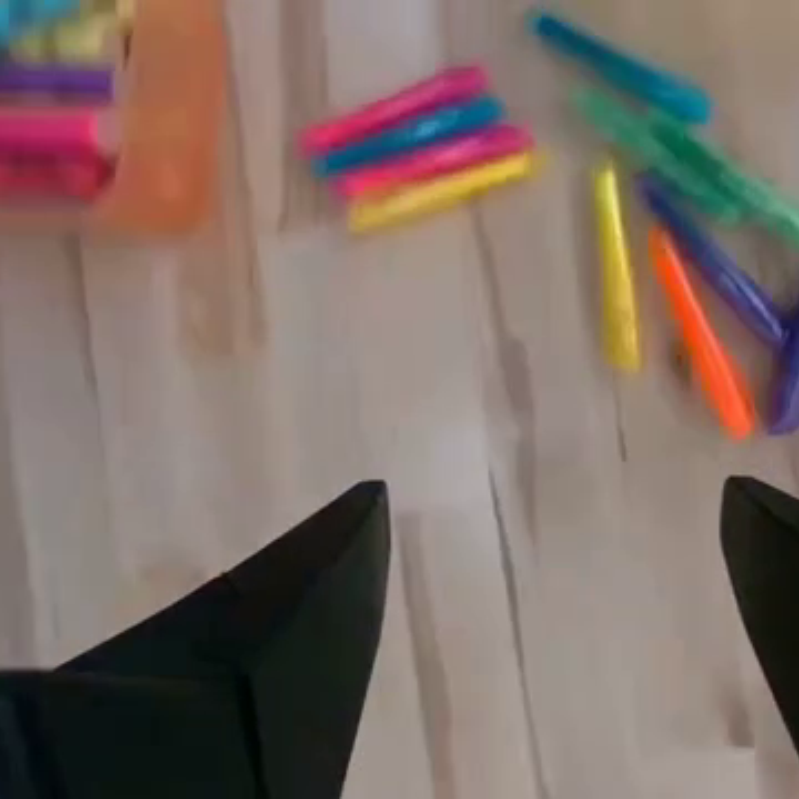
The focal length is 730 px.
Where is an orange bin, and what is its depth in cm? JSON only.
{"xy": [158, 198], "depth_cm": 29.1}
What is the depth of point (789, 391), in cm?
28.0
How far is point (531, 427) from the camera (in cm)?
29.9
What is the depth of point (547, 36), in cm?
30.3
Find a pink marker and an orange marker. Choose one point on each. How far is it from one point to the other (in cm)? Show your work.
Pink marker: at (458, 81), depth ≈ 30.4 cm
Orange marker: at (731, 396), depth ≈ 28.0 cm
Difference in the image plane ≈ 17.1 cm
Depth difference = 30.4 - 28.0 = 2.4 cm
Distance = √(difference in the image plane² + depth difference²) = √(17.1² + 2.4²) = 17.3 cm
